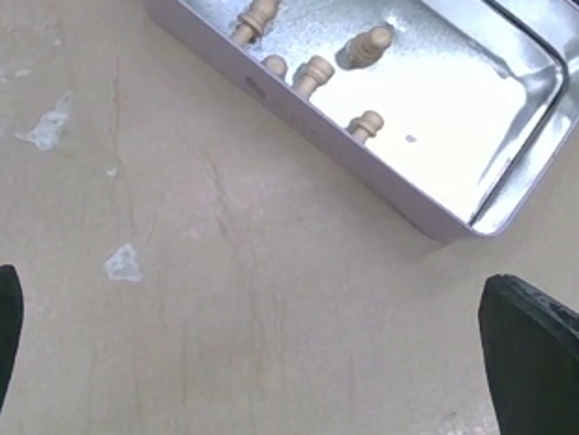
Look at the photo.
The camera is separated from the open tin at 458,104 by 0.396 m.
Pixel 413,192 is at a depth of 0.349 m.
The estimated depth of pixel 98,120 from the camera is 0.367 m.
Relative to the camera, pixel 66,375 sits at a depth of 0.358 m.
